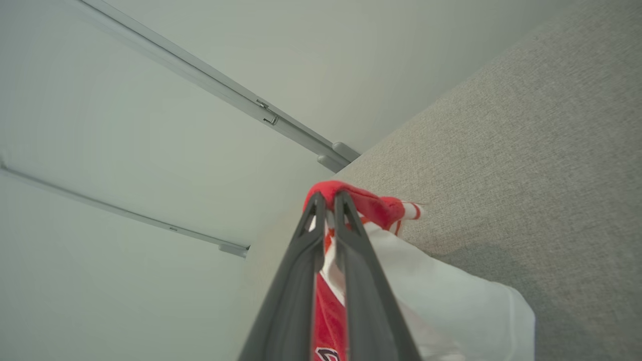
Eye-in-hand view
(1) Would the spot at [497, 152] be more than 9 cm from the camera in this shot? (Y/N)
Solution: Y.
(2) Along the viewing direction, how far away is the spot at [544, 177]? No need to be exact.
Solution: Around 17 cm.
(3) i need the depth for the spot at [578, 169]
No need to be exact.
Solution: Around 16 cm.
(4) Out of the spot at [586, 76] and the spot at [541, 346], which is closer in?
Solution: The spot at [541, 346].
(5) How far is the spot at [555, 265] away from the spot at [578, 169]? No need to be exact.
Solution: Around 7 cm.
(6) What's the distance to the spot at [500, 174] from the camera position? No need to be exact.
Solution: Around 19 cm.
(7) So how far away from us is the spot at [555, 265] in this picture? No need to be exact.
Solution: Around 15 cm.
